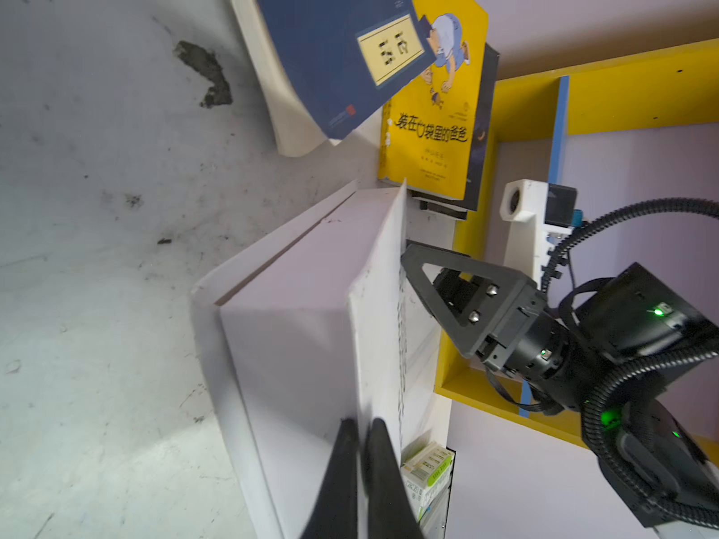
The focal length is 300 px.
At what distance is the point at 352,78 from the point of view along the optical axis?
0.652 ft

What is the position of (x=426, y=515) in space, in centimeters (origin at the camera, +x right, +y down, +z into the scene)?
(11.4, 38.9, 51.7)

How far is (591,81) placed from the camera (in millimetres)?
456

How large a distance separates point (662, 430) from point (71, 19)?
39.5 cm

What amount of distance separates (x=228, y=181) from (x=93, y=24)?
77 millimetres

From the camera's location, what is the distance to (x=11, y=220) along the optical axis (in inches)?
4.37

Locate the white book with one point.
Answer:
(295, 335)

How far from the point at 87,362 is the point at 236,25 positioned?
0.177 metres

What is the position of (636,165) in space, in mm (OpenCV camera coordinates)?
(518, -181, 555)

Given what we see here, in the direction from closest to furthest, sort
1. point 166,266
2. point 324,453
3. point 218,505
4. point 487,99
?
point 324,453 → point 166,266 → point 218,505 → point 487,99

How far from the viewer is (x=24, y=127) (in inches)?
4.36

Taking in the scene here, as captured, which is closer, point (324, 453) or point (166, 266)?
point (324, 453)

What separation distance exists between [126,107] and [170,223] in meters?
0.050

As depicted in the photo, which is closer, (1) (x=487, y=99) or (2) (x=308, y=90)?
(2) (x=308, y=90)

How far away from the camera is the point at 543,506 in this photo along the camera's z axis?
0.618 metres

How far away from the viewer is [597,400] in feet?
0.765

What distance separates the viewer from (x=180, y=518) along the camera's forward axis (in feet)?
0.579

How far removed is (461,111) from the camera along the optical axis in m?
0.364
